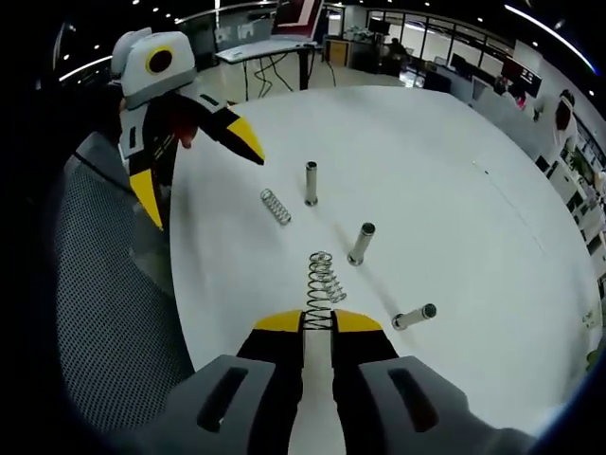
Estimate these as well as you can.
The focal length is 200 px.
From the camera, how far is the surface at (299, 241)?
21.6 cm
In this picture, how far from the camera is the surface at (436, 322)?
15.7 cm
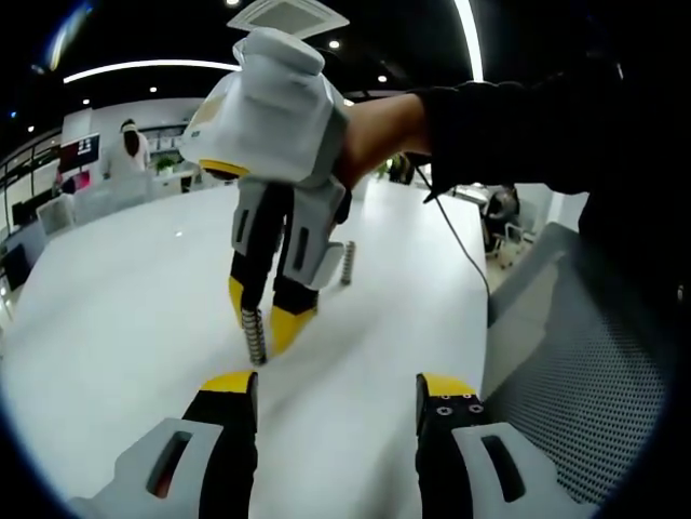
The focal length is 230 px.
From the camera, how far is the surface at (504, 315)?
28.7 cm
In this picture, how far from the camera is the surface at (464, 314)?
27.4 cm
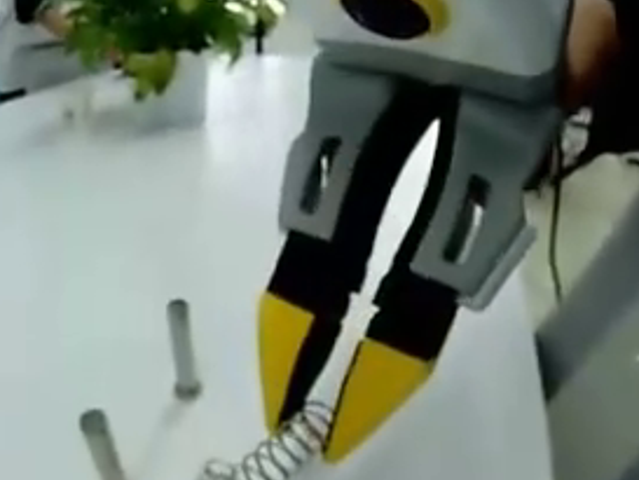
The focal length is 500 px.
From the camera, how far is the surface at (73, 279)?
35.6 cm
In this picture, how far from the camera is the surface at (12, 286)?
34.0 cm
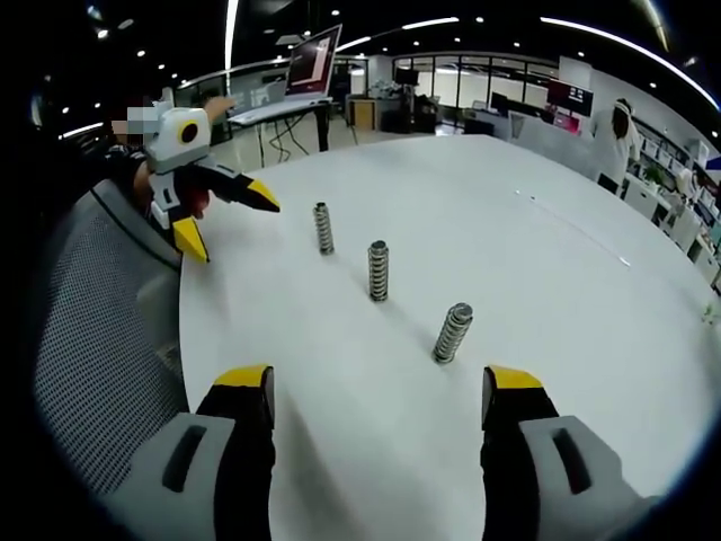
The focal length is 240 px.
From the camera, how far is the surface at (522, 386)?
6.5 cm
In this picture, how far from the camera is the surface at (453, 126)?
386.8 cm
